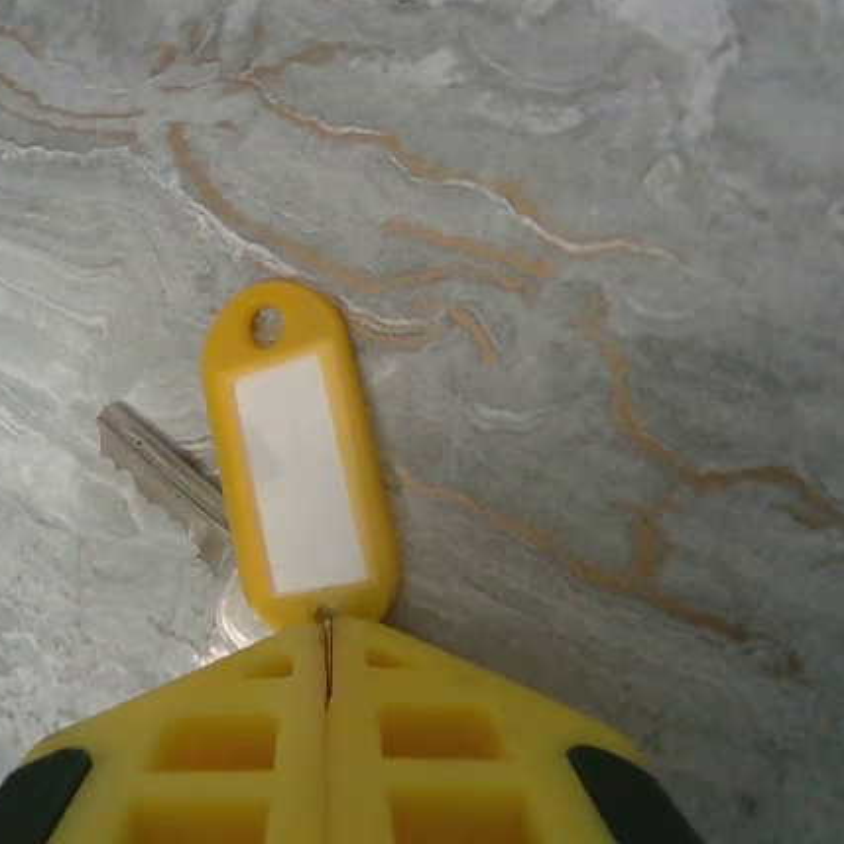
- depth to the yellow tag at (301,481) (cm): 9.9
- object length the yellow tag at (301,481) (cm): 4.3
